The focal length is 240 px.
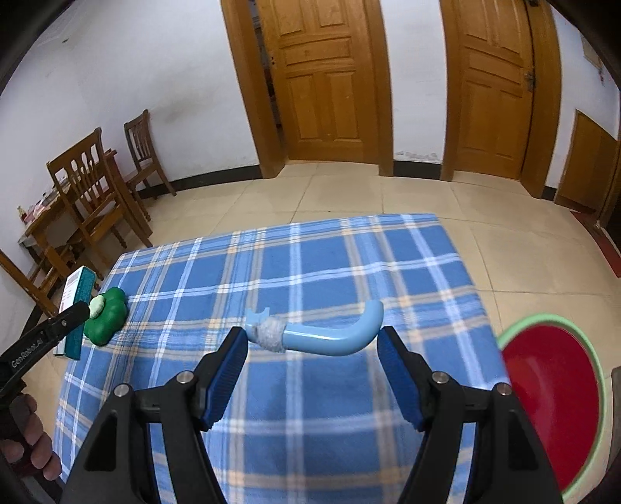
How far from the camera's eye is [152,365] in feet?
0.66

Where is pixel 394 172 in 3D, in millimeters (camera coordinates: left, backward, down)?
(-577, -1486, -672)

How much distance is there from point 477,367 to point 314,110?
1.89 metres

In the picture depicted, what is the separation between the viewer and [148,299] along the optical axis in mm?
270

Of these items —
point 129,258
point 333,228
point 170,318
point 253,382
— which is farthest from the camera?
point 129,258

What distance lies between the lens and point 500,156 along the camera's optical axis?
1.29 meters

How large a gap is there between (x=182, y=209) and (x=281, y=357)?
1900 millimetres

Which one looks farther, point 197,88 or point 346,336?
point 197,88

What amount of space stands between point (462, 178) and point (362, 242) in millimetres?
1692

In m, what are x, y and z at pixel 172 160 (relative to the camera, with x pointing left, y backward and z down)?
(1.264, -1.730, -0.994)

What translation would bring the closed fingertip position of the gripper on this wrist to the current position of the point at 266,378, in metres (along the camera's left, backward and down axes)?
(0.039, -0.054, 0.056)

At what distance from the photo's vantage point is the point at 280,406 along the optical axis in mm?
165

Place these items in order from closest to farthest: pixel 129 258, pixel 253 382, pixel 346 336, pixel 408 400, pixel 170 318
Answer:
pixel 408 400 → pixel 346 336 → pixel 253 382 → pixel 170 318 → pixel 129 258

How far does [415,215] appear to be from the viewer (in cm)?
30.3

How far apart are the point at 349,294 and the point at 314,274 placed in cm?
4.6

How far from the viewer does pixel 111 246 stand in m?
1.59

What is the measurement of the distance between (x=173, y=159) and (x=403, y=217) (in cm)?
217.6

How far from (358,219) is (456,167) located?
69.53 inches

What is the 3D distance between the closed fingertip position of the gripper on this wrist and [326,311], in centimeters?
9.2

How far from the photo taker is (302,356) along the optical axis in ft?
0.64

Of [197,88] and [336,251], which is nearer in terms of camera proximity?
[336,251]

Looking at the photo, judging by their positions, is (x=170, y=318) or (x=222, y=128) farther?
(x=222, y=128)

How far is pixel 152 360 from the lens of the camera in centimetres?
20.5

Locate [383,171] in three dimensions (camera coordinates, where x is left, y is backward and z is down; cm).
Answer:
(-50.6, -151.6, -68.4)

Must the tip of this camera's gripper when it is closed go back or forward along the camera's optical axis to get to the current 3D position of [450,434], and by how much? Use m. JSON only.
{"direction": "back", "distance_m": 0.083}

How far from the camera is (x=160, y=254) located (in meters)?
0.33

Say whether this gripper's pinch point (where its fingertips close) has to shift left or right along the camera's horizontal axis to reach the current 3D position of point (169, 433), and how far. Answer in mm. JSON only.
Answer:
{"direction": "left", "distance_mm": 41}
